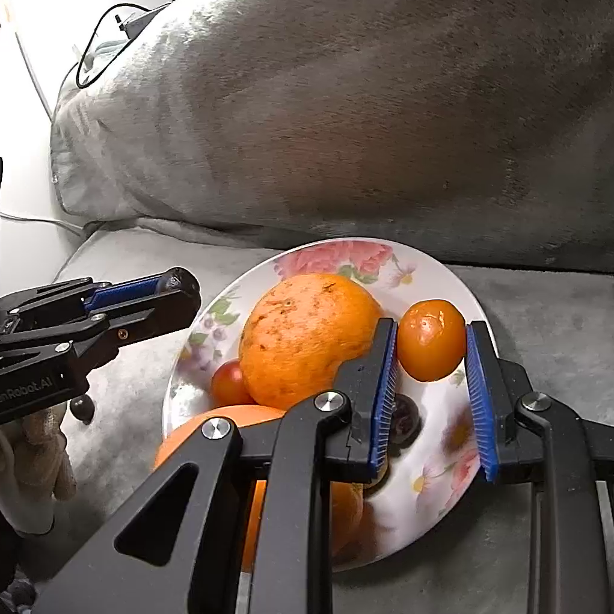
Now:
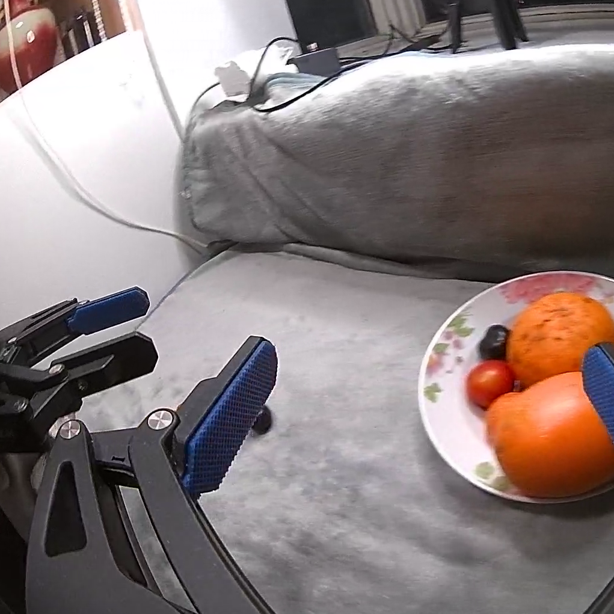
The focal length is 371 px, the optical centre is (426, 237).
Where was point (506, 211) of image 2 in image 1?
[269, 164]
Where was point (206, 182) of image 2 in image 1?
[70, 164]
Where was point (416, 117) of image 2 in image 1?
[165, 67]
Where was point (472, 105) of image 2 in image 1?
[205, 39]
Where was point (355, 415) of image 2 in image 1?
[145, 410]
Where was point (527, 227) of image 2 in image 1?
[299, 182]
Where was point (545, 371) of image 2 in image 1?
[255, 391]
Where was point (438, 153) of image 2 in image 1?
[189, 104]
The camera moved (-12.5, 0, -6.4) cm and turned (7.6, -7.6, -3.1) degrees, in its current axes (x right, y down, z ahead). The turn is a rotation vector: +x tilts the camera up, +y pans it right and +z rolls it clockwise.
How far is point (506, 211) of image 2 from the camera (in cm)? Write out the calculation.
In image 1: (269, 164)
Lens distortion: too large to triangulate
Depth ≈ 28.2 cm
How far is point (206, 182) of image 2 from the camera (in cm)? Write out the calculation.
In image 1: (70, 164)
Lens distortion: too large to triangulate
Depth ≈ 46.1 cm
